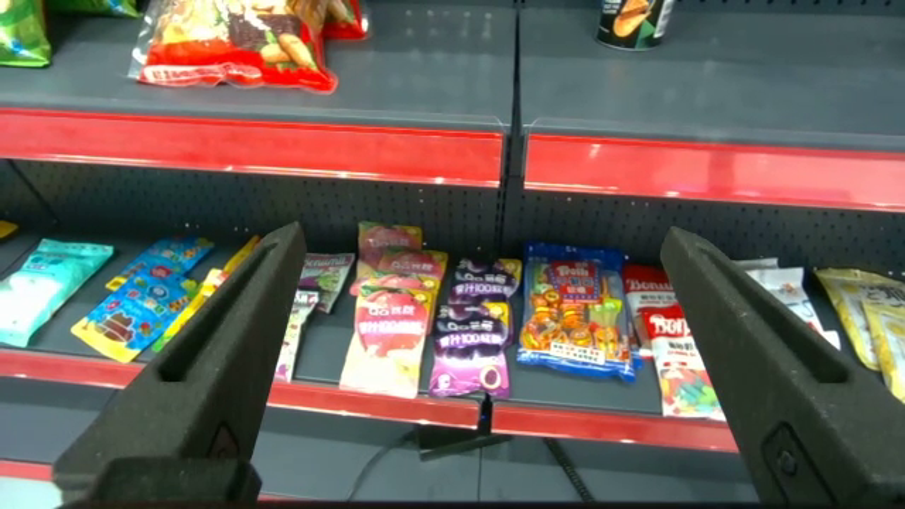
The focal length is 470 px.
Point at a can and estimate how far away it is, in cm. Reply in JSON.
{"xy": [624, 23], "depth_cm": 43.9}
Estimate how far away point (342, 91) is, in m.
0.39
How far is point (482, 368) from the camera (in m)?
0.64
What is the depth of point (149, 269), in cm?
75.2
